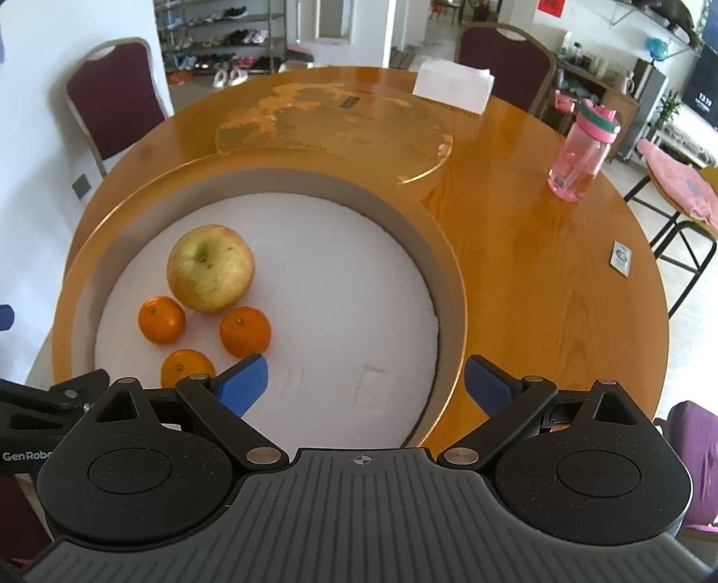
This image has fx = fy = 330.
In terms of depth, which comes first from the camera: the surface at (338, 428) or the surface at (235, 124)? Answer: the surface at (338, 428)
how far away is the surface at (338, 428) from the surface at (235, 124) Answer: about 442 mm
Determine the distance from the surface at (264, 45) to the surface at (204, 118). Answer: about 2649 mm
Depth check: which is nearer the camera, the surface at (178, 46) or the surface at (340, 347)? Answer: the surface at (340, 347)
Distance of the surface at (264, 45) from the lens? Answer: about 2351 mm
